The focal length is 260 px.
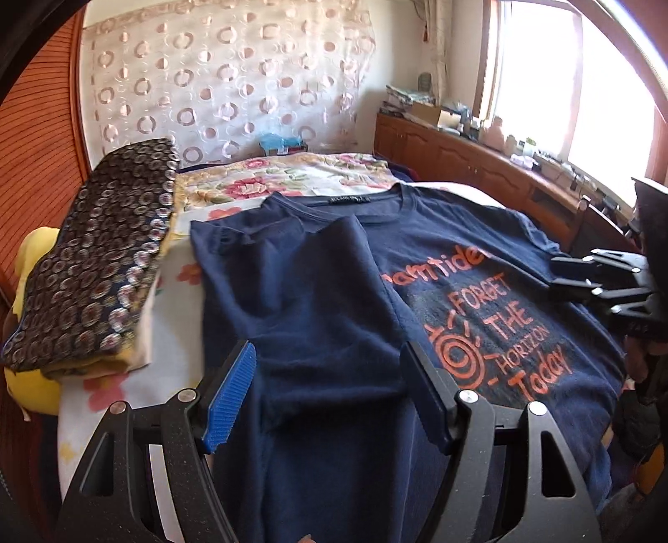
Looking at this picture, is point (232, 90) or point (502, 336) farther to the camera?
point (232, 90)

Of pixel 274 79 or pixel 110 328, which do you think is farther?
pixel 274 79

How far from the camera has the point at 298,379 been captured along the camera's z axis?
15.1cm

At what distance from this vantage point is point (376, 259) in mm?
257

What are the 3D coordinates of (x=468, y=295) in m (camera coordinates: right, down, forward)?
(0.138, 0.013, 0.228)

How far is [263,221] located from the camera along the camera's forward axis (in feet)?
0.96

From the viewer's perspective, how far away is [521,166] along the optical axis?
3.370 feet

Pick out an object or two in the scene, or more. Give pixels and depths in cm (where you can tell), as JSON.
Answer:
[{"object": "bright window", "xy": [543, 96]}, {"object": "low wooden cabinet", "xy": [459, 155], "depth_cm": 131.3}, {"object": "circle-patterned sheer curtain", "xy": [226, 84], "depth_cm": 132.2}]

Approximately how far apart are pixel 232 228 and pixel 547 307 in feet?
1.21

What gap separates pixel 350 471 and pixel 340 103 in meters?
2.22

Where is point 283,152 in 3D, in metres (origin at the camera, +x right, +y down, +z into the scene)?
(-0.310, -0.901, 1.616)

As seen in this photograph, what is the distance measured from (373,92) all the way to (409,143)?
602mm

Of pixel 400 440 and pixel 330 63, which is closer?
pixel 400 440

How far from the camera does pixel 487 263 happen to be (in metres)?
0.26

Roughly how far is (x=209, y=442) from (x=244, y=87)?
205.0 centimetres

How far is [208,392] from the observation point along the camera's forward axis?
0.248 ft

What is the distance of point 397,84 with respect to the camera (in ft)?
5.69

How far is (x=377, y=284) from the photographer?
0.20 m
